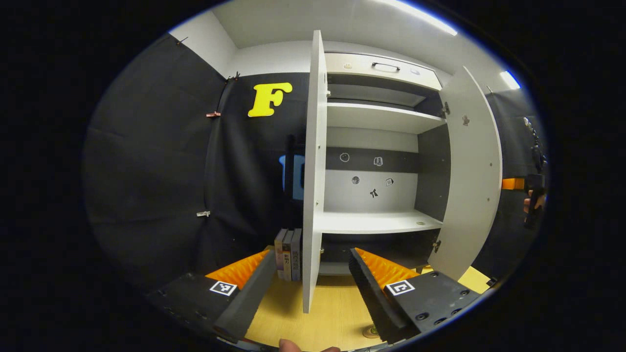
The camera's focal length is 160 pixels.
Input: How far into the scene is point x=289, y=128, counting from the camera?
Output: 94 cm
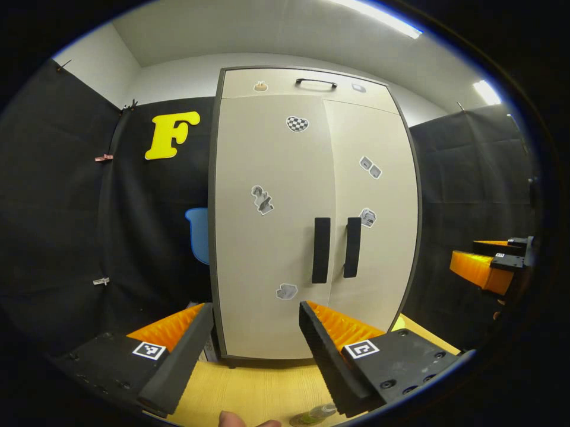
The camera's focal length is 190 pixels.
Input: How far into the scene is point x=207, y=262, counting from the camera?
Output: 85 cm
